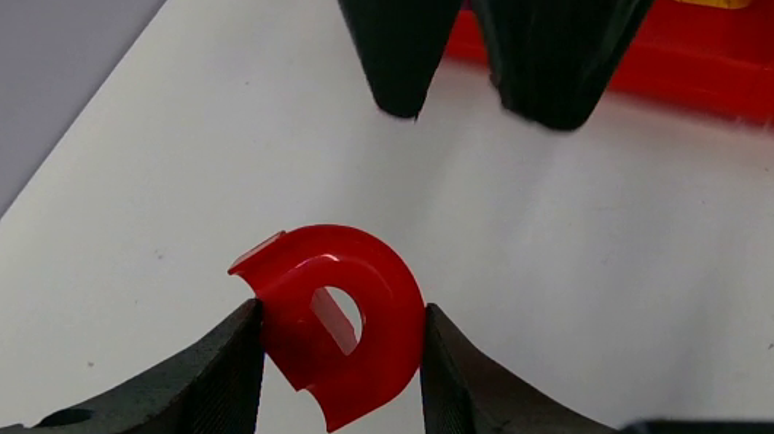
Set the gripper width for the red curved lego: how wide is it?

40mm

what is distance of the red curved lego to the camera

142mm

